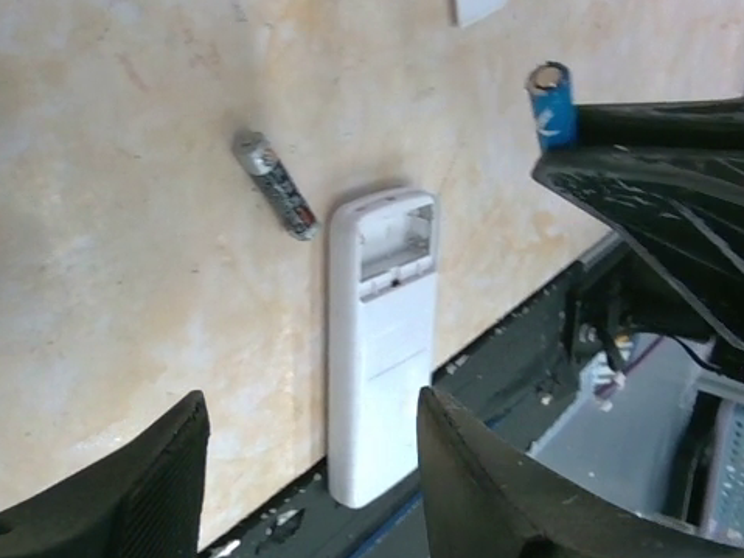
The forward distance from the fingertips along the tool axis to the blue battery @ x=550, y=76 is 7 centimetres.
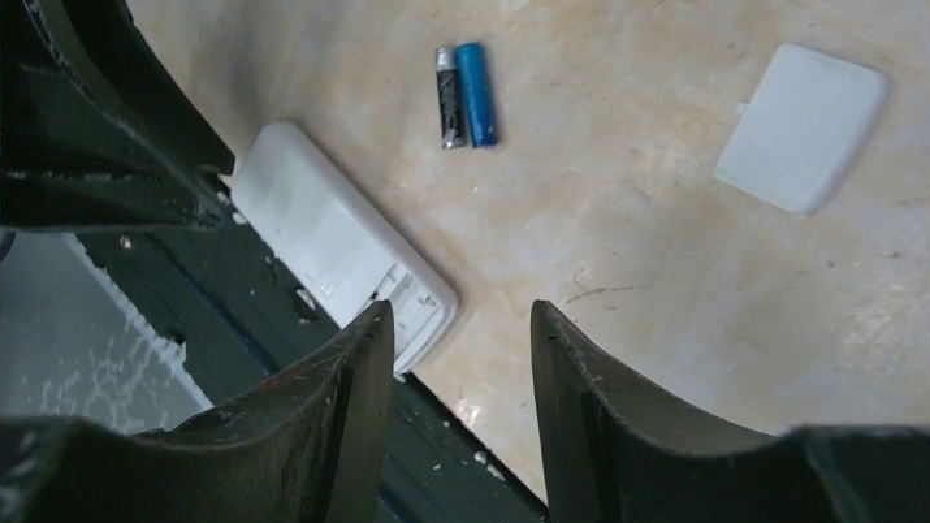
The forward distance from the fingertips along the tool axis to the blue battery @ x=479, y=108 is 11 centimetres.
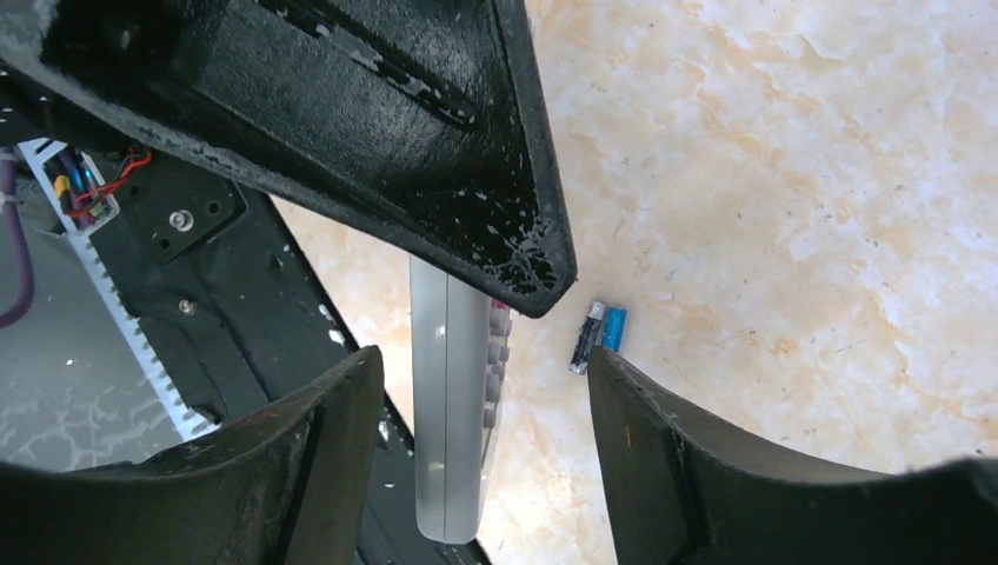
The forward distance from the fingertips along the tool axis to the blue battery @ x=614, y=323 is 8 centimetres.
